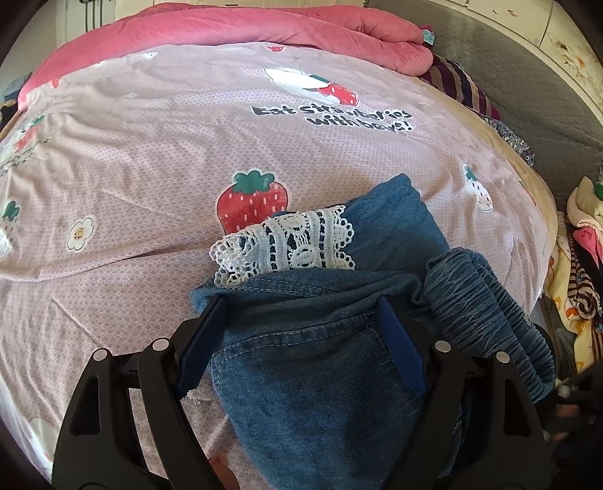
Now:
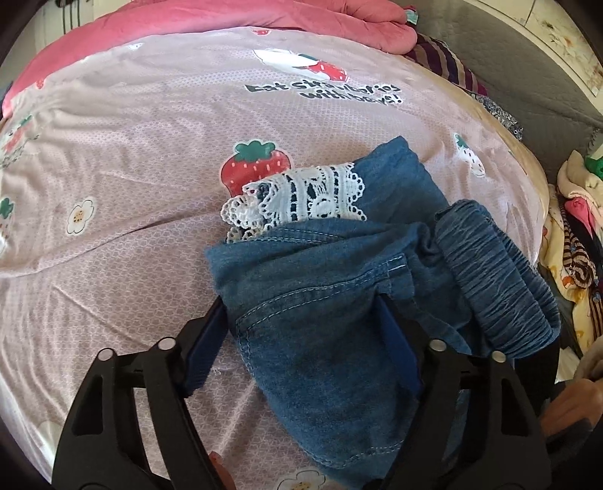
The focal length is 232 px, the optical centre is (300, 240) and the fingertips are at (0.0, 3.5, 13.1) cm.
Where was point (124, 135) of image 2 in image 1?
[127, 154]
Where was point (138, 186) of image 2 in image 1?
[136, 210]
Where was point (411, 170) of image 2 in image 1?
[411, 212]
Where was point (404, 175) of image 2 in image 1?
[403, 217]
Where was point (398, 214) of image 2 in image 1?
[392, 260]
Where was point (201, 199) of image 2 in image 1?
[193, 233]
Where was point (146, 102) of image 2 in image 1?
[152, 119]
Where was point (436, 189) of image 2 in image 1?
[437, 230]
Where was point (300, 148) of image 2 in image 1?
[300, 180]
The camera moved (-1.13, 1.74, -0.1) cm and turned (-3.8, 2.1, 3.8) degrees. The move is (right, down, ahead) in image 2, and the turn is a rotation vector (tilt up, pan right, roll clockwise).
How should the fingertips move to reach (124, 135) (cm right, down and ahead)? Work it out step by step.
In image 1: (127, 154)
Lens distortion: too large to triangulate
Depth by eye ≈ 16.0 cm
Right of the camera ≈ -17.2 cm
Down from the camera ≈ -10.2 cm
Offset = (right, down, depth) − fingertips = (-17.2, -10.2, 16.0) − (0.0, 3.5, 13.1) = (-17.2, -13.7, 2.9) cm
Between the fingers? no
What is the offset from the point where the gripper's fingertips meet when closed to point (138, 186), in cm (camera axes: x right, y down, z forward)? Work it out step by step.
In image 1: (136, 210)
Lens distortion: too large to triangulate
Depth by eye ≈ 14.2 cm
Right of the camera ≈ -12.4 cm
Down from the camera ≈ -4.1 cm
Offset = (right, down, depth) − fingertips = (-12.4, -4.1, 14.2) − (0.0, 3.5, 13.1) = (-12.4, -7.6, 1.1) cm
Between the fingers? no
